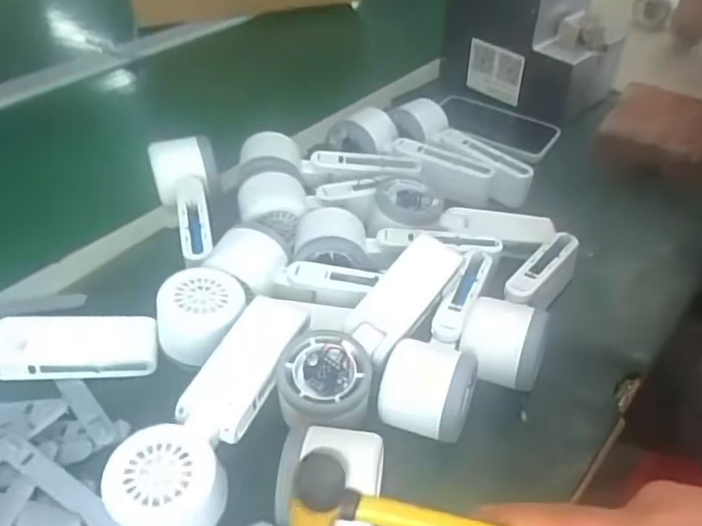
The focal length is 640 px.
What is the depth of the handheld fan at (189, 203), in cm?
54.8
